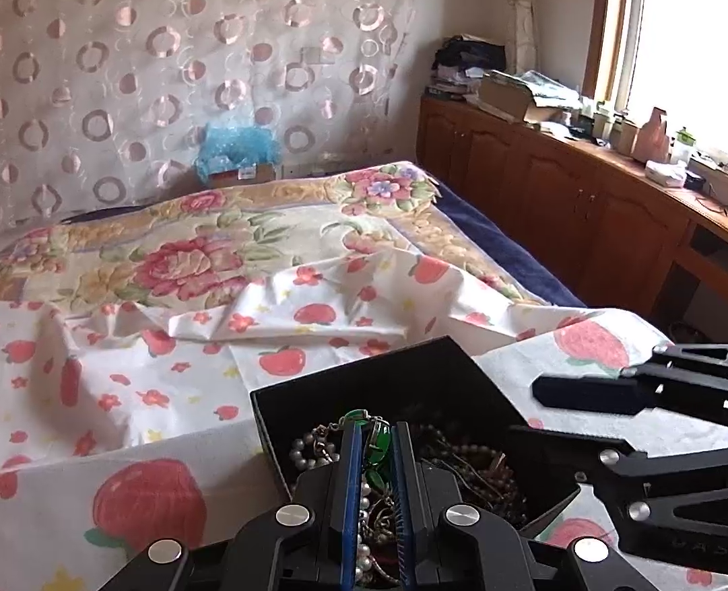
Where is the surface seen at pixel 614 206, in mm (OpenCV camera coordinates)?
(845, -319, 1205)

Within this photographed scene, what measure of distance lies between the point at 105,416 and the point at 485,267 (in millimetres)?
856

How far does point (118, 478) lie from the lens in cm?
21.1

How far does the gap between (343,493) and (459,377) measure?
0.587ft

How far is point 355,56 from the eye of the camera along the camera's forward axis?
69.72 inches

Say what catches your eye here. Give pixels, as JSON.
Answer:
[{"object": "green necklace", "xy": [374, 446]}]

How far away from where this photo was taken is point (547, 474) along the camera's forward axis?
7.28 inches

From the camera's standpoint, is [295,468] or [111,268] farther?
[111,268]

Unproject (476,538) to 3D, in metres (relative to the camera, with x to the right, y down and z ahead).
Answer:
(0.020, 0.042, 0.062)

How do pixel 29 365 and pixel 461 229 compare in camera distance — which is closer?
pixel 29 365

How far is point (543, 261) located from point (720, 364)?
5.115 feet

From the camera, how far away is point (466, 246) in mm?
1067

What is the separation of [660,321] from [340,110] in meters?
1.695

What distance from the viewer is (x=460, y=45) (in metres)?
1.767

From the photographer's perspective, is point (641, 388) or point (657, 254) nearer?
point (641, 388)

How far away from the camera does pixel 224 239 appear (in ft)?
3.415

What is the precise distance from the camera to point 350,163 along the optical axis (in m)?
2.080

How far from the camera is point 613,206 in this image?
1209mm
